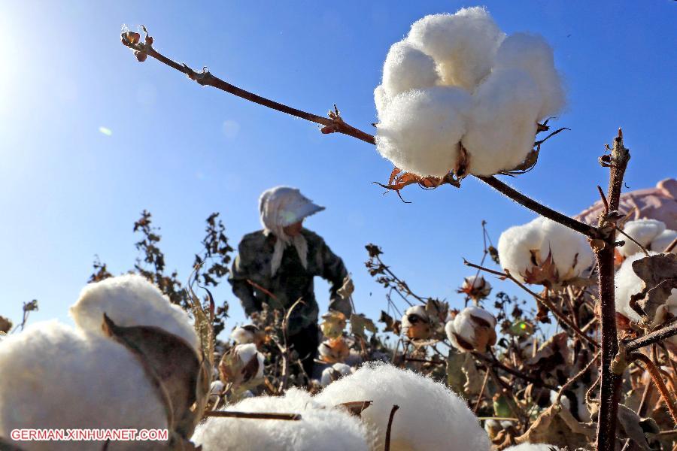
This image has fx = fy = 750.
### Give your best guess for how wide the white head cloth at (283, 216) is.
Options: 57 centimetres | 11 centimetres | 33 centimetres | 19 centimetres
33 centimetres

### Which one's further back, the white head cloth at (283, 216) or the white cotton fiber at (131, 307)?
Options: the white head cloth | the white cotton fiber
the white head cloth

